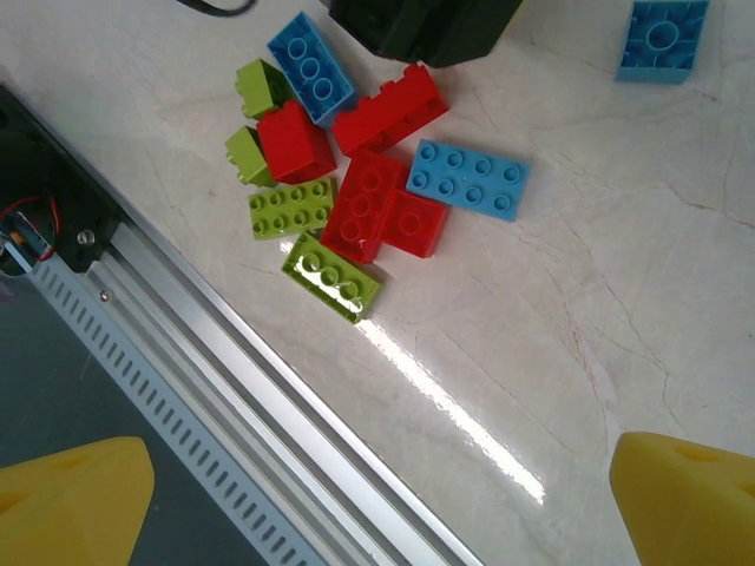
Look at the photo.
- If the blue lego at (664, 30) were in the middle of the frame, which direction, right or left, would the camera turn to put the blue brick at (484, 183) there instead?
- Left.
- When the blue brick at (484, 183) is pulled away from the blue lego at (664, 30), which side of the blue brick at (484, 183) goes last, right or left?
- Right.
